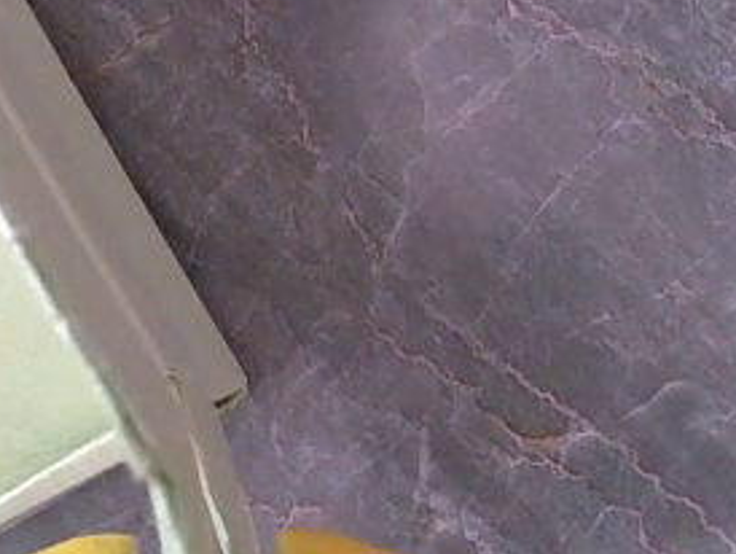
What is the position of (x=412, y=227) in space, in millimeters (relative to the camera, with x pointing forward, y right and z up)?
(223, 9, 11)

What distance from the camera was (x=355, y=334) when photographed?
0.225 metres

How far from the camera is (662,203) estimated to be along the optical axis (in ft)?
0.712

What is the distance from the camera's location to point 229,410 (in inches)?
9.01

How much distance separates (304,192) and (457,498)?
2.76 inches

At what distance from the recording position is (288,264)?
0.227 meters

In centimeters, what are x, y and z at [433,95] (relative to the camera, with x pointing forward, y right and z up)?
(22.3, 1.3, 3.8)

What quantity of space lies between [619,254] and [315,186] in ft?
0.205

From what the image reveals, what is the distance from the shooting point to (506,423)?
0.221m

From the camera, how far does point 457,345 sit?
0.729ft

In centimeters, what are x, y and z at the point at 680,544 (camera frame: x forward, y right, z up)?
(21.7, 5.9, -5.0)

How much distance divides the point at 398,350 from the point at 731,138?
7.7cm

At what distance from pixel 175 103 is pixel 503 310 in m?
0.083

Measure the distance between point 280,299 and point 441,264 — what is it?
0.035 m

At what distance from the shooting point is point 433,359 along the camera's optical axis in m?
0.223

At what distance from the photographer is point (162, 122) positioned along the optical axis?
0.230 m

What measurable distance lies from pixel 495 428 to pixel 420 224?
0.044 m

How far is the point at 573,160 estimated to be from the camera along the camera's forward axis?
219mm
